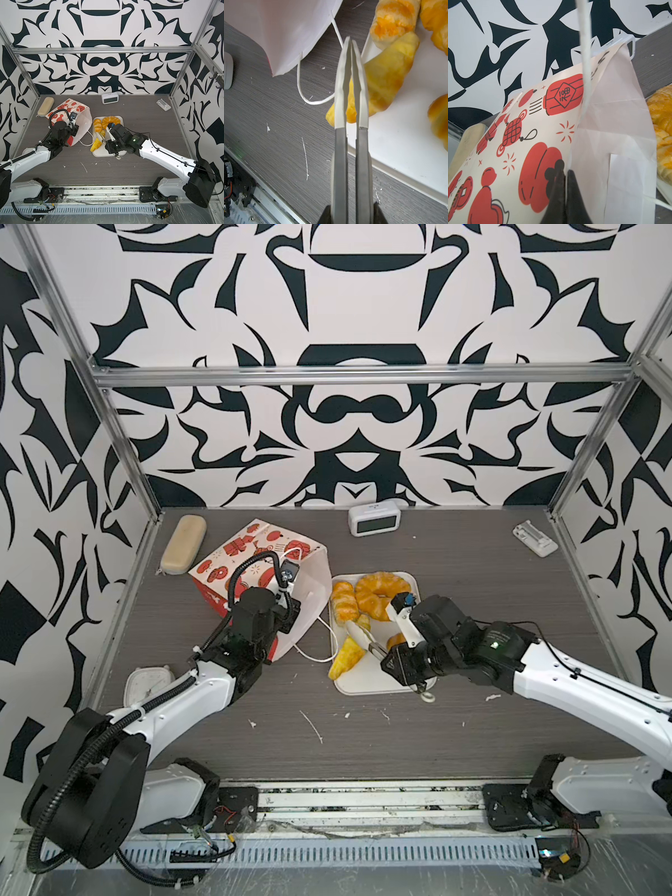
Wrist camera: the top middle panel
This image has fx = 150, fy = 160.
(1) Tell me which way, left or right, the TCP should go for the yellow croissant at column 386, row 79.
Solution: The answer is right.
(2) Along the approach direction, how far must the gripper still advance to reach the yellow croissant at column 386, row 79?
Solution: The yellow croissant at column 386, row 79: 113 millimeters.
